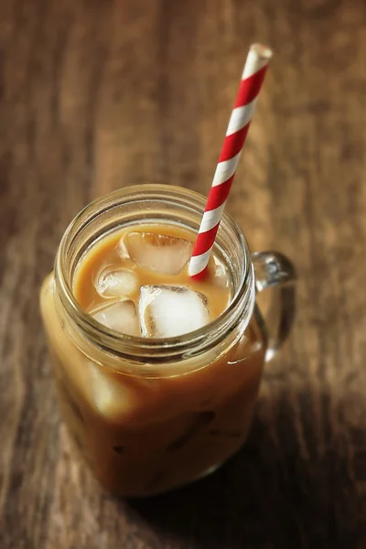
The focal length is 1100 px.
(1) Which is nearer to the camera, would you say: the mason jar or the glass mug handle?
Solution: the mason jar
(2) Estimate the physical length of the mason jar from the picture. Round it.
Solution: approx. 12 cm
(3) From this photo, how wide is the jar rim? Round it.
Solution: approx. 7 cm
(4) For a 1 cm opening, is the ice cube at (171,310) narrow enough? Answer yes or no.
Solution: no
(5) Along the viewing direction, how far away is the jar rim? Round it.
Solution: approx. 39 cm
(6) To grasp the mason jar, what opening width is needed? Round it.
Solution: approx. 8 cm
